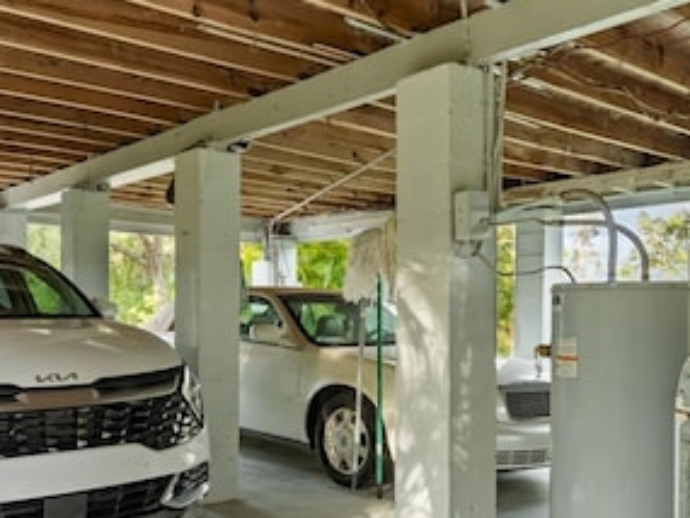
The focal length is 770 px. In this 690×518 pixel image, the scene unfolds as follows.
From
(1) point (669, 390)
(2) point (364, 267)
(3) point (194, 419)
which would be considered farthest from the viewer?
(2) point (364, 267)

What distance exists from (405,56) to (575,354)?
1.66 meters

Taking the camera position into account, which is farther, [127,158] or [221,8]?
[127,158]

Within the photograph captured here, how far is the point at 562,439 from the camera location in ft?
9.08

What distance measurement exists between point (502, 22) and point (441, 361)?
4.66 feet

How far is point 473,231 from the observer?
10.6 feet

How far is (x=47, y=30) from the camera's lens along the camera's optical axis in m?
3.94

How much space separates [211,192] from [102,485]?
2.33 m

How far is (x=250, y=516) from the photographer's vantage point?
170 inches

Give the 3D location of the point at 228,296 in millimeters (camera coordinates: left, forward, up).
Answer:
(743, 4844, -249)

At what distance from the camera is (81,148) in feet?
20.6

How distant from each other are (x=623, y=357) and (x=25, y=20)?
320 centimetres

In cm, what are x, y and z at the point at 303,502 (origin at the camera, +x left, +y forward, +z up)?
(26, 471, -154)

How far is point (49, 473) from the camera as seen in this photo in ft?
9.22

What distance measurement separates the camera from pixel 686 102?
18.1 feet

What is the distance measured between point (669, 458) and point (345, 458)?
293cm

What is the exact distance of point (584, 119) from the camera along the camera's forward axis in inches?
221

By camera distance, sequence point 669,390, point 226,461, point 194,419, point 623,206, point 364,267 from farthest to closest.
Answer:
point 623,206
point 364,267
point 226,461
point 194,419
point 669,390

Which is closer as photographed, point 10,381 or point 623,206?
point 10,381

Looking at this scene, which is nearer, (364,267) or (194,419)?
(194,419)

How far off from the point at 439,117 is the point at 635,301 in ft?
3.87

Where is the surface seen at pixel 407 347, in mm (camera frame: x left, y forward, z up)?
(-271, 3392, -398)

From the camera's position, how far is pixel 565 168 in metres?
7.48
